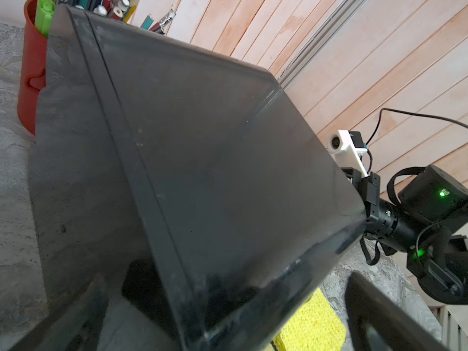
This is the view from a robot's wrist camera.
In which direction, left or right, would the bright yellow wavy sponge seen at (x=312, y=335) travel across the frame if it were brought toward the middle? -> left
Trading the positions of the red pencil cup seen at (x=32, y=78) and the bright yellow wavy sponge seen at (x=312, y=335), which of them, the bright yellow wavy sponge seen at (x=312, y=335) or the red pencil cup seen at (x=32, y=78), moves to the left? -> the bright yellow wavy sponge
